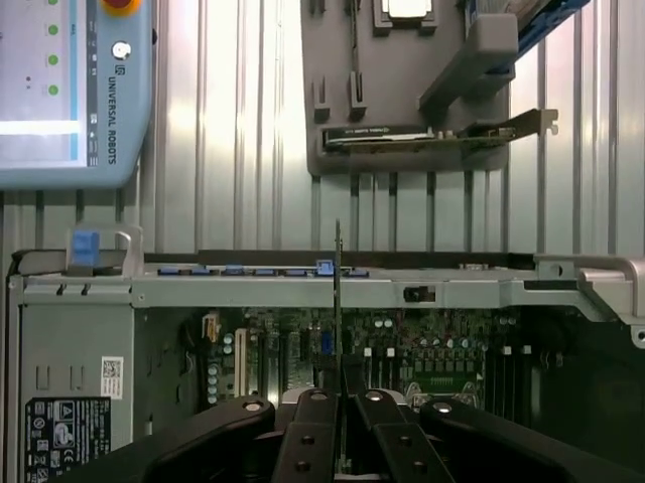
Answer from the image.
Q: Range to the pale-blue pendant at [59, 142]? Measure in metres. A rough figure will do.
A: 0.36 m.
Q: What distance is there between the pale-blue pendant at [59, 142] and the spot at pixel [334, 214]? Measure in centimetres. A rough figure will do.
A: 27 cm.
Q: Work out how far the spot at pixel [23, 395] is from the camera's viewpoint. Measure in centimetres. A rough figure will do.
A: 24 cm.
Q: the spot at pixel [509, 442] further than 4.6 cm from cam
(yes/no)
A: Yes.
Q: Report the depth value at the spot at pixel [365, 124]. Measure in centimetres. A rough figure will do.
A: 40 cm.
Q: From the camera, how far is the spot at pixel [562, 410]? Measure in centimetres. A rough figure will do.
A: 36 cm.
